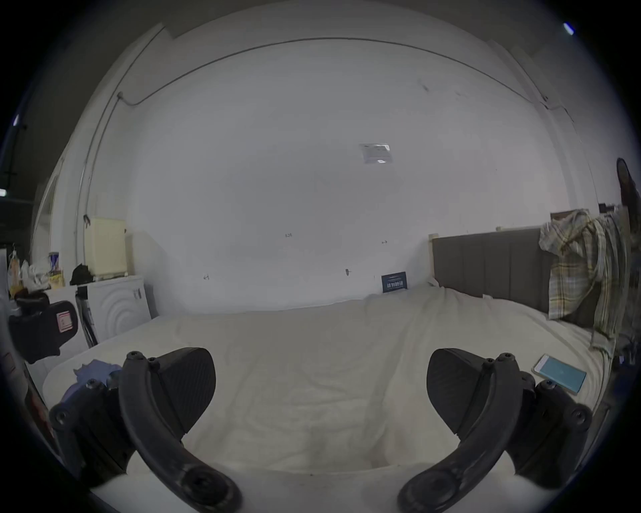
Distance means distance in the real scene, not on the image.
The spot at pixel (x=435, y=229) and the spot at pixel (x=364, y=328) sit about 37.4 inches from each other.
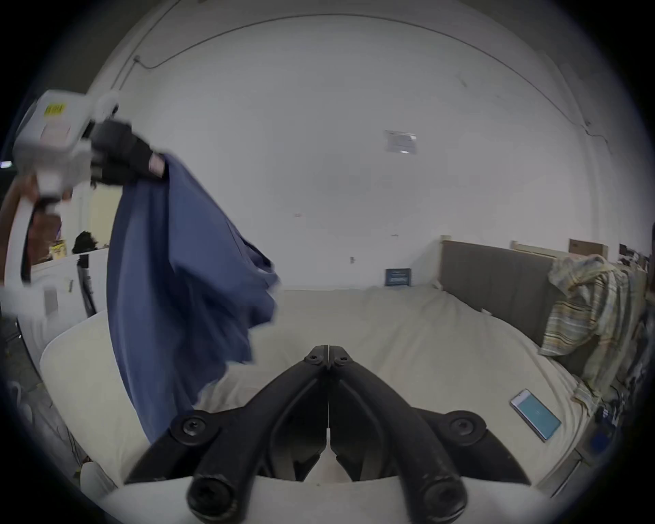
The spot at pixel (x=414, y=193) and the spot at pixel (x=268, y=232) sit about 38.5 inches from each other.
